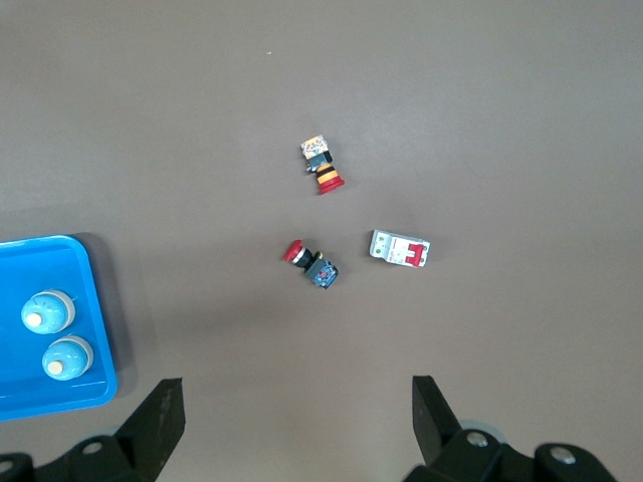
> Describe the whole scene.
A plain grey surface is seen from above, with two small toy figures and a white toy vehicle with a red marking near the middle. On the left, a blue tray holds two light blue bottle-like items with white tops. Black gripper fingers reach in from the bottom edge.
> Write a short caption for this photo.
Small toys and a tray on a grey surface
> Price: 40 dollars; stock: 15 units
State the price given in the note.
40 dollars
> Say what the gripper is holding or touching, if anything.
Nothing; it's empty
> Tell me the distance between the camera and the tray at pixel (40, 262). Give it in cm. Leave out the unit.
57.2
